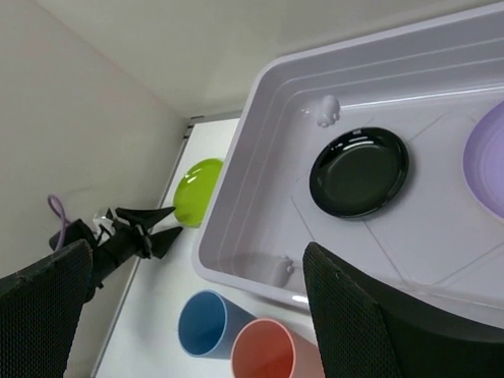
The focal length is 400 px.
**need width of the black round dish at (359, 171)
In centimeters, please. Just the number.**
14.6

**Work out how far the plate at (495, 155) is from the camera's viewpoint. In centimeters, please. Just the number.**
47.4

